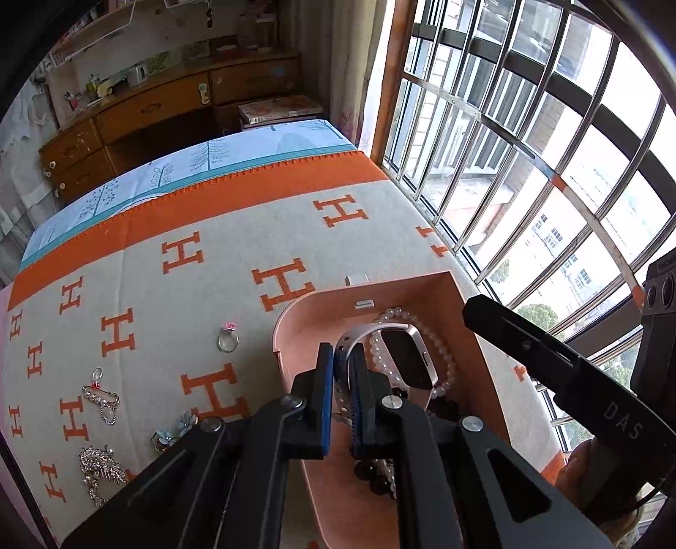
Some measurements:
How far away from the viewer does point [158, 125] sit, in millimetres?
722 mm.
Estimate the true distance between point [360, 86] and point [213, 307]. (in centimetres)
61.0 cm.
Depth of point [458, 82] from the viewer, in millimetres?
461 mm.
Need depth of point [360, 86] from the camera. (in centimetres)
49.8 cm.
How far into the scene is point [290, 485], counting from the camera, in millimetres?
138 mm.
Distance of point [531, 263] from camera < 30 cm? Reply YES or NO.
NO.
